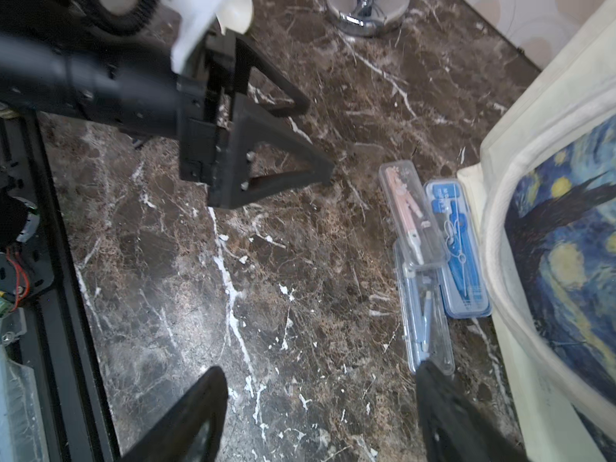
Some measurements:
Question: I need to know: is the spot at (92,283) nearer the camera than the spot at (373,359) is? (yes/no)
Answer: No.

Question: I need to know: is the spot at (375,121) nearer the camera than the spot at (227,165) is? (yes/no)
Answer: No.

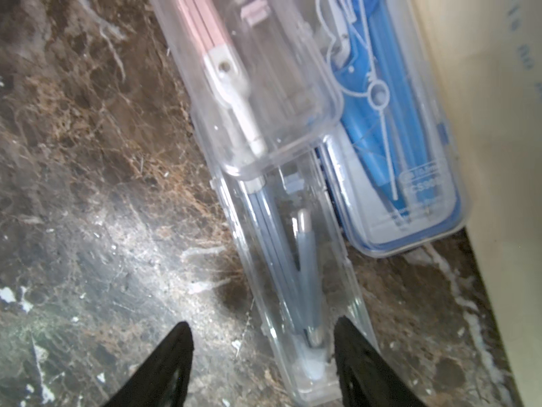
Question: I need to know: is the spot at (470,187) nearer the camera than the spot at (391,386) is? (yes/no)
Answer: No.

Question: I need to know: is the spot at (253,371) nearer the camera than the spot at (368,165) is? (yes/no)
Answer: No.

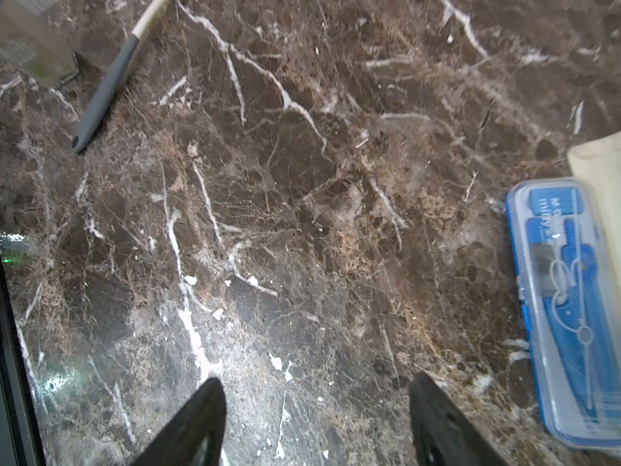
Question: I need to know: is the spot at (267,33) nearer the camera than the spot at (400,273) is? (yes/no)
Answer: No.

